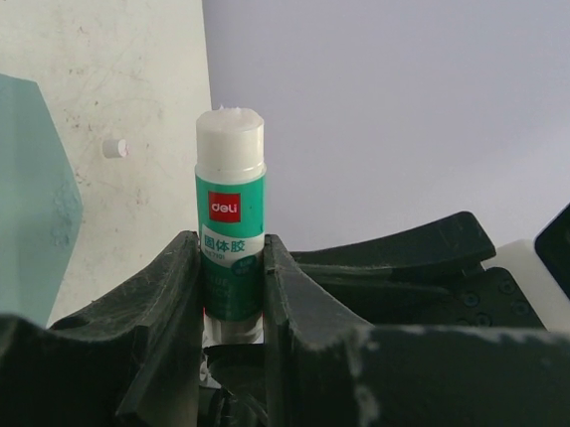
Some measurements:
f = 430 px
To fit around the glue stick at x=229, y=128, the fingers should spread 2 centimeters.
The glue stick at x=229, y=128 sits 11 centimeters from the camera.
